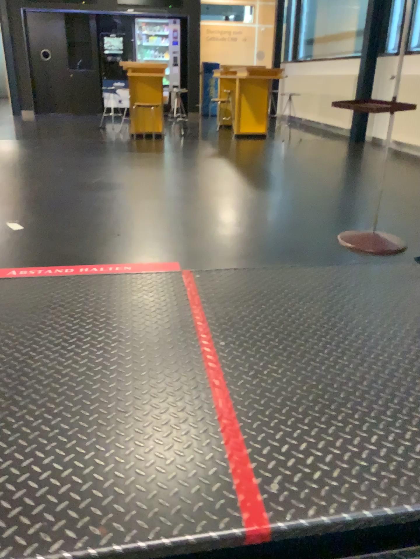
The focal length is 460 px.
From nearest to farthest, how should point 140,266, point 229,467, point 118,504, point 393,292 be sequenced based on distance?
point 118,504 → point 229,467 → point 393,292 → point 140,266

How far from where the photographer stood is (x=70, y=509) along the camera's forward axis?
35.8 inches

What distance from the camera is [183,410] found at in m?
1.19

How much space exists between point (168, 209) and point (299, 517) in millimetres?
2257

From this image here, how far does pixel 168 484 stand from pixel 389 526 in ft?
1.56

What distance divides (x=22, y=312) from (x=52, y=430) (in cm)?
66

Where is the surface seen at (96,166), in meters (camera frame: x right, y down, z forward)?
(-1.04, -0.99, 4.23)

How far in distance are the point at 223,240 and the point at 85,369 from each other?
4.08 feet

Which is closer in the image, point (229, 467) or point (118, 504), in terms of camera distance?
point (118, 504)

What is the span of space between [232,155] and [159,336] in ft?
12.0

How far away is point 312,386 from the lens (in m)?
1.29

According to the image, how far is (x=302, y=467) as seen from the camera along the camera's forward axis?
3.35ft

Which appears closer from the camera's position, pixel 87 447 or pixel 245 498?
pixel 245 498

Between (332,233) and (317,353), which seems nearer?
(317,353)

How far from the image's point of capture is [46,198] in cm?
317

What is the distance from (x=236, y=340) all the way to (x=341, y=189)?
237 centimetres

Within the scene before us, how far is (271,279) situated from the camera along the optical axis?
197 centimetres

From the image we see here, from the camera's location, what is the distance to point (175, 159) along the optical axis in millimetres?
4566

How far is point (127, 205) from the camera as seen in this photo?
302 cm

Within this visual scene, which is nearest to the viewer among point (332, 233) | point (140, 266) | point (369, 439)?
point (369, 439)

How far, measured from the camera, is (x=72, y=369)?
52.8 inches

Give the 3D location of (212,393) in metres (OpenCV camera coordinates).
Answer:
(0.01, 0.33, 1.26)

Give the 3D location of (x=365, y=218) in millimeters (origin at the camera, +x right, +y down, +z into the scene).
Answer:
(952, -336, 2803)
